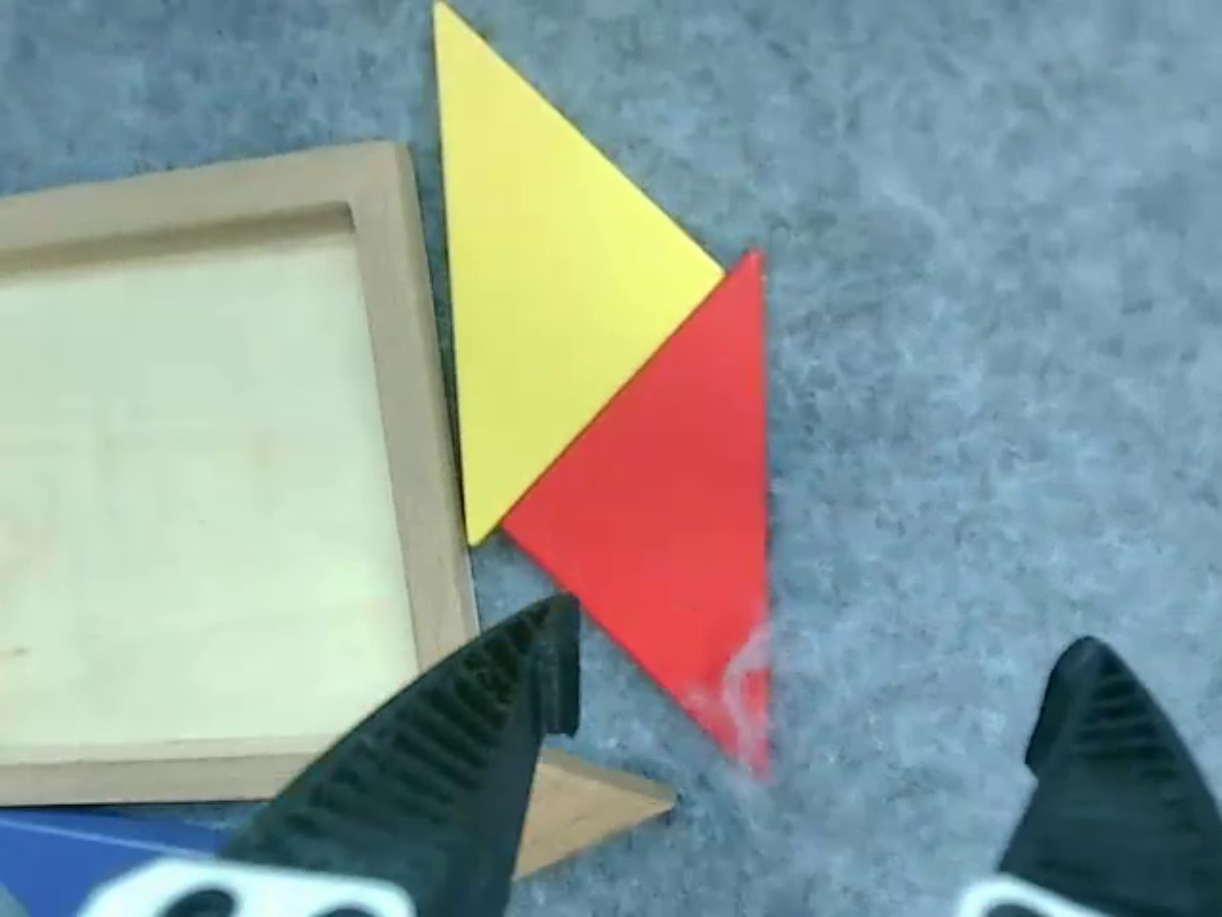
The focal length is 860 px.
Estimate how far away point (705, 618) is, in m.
0.159
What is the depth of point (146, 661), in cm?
18.0
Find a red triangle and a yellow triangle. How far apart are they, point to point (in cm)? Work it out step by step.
Red triangle: at (646, 520), depth ≈ 15.9 cm
Yellow triangle: at (575, 276), depth ≈ 15.5 cm
Offset across the image ≈ 4.6 cm
Depth offset = 15.9 - 15.5 = 0.4 cm
Distance = sqrt(offset across the image^2 + depth offset^2) = sqrt(4.6^2 + 0.4^2) = 4.6 cm
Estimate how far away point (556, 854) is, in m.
0.165
